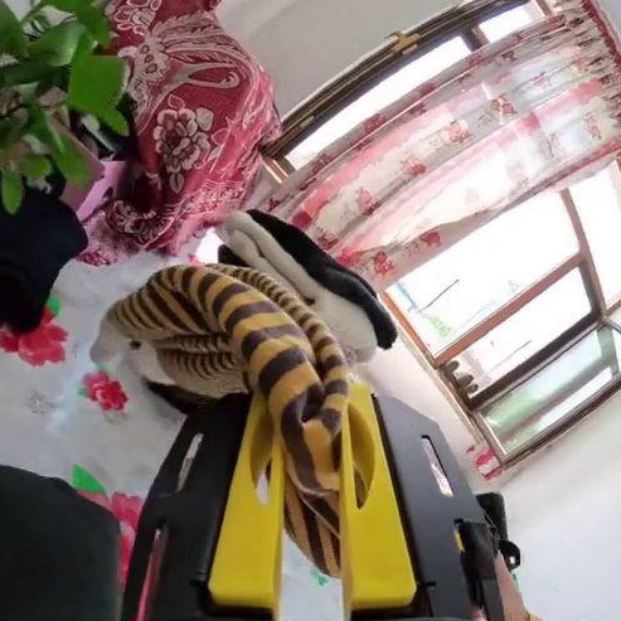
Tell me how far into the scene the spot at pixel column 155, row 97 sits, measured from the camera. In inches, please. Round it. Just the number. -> 28
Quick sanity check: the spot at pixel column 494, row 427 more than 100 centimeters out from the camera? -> yes
